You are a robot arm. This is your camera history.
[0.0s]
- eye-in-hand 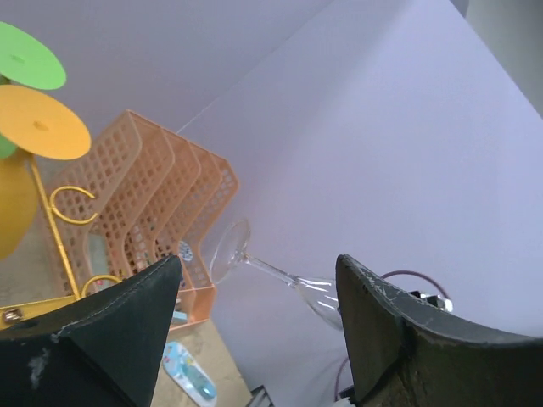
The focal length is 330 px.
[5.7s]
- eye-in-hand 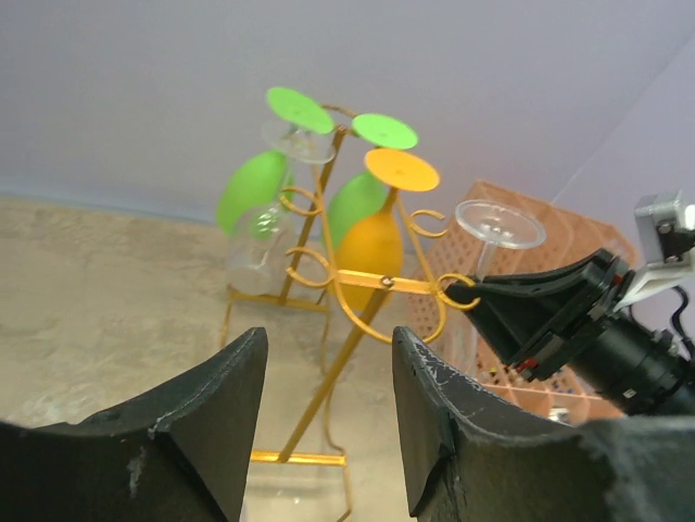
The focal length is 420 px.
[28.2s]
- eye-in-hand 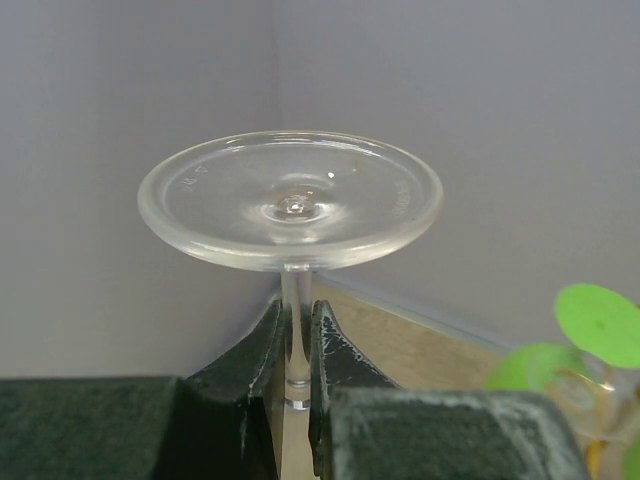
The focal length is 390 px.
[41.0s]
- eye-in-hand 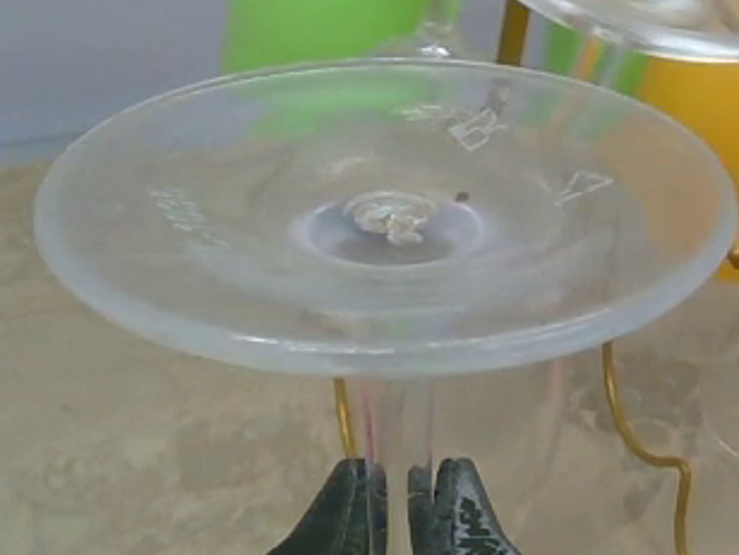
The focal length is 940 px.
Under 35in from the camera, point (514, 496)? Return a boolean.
True
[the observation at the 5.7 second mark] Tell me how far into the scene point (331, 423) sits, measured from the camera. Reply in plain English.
Point (331, 423) sits about 22.7in away.
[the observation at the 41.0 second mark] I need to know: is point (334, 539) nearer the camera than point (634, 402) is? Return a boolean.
True
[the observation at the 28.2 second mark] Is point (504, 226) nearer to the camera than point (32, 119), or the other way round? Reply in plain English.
Point (32, 119) is in front.
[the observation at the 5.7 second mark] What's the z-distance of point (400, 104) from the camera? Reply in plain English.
Somewhere near 28.8in.
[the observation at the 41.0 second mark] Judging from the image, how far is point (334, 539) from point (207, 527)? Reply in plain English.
My estimate is 13.9in.
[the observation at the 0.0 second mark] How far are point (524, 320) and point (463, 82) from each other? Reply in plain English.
Looks like 21.7in.
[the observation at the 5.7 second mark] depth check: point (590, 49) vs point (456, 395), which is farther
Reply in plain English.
Point (590, 49) is the farther one.
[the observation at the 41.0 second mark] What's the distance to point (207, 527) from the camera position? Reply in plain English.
17.4in.
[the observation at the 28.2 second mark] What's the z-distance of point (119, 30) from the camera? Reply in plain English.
It's about 14.7in away.
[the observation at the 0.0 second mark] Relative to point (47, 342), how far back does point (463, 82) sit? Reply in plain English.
Point (463, 82) sits 27.1in further back.
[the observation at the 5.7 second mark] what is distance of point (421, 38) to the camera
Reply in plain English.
Close to 26.0in.
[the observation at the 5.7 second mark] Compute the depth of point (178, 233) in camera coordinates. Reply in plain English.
28.3in from the camera.
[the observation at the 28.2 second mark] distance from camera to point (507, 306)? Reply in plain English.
Depth: 25.4in.
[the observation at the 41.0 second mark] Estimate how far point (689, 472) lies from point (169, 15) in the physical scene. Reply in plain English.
It comes to 16.2in.
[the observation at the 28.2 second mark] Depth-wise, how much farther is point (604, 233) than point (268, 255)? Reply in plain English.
Point (604, 233) sits 15.7in further back.
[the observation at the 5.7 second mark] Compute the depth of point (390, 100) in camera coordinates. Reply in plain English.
It's 28.4in away.
